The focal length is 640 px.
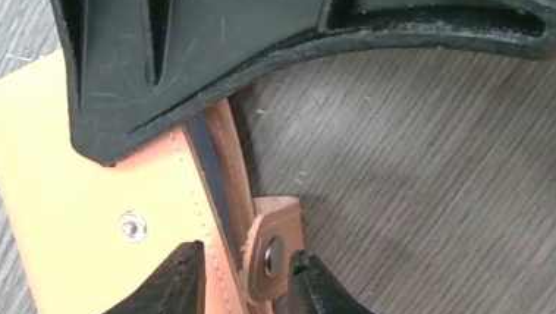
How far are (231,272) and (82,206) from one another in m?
0.047

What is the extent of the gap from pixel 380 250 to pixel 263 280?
1.67 inches

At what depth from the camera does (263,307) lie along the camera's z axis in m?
0.183

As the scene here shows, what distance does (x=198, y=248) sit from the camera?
15.3cm

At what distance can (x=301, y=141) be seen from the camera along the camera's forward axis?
0.192 meters

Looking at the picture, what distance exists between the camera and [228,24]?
0.436 feet

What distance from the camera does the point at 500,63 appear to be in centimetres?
18.1

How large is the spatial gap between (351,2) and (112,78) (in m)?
0.063

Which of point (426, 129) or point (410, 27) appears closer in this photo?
point (410, 27)

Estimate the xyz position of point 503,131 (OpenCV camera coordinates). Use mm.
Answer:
(64, -7, 183)

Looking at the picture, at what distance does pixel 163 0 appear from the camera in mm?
135

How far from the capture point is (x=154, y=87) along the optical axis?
0.148 meters

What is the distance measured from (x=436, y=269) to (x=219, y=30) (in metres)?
0.102

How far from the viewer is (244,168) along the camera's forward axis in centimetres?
18.4

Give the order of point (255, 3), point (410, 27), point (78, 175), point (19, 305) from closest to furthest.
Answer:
point (410, 27), point (255, 3), point (78, 175), point (19, 305)

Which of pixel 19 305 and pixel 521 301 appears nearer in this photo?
pixel 521 301

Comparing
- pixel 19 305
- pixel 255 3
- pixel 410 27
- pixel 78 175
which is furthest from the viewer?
pixel 19 305

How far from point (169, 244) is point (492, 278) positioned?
9.6 centimetres

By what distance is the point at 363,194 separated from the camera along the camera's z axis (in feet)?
0.627

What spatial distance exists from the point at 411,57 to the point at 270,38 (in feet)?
0.222

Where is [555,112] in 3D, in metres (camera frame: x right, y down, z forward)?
(0.078, -0.012, 0.181)

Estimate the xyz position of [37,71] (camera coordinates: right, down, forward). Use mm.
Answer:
(-66, -23, 172)

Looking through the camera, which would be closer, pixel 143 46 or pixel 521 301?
pixel 143 46
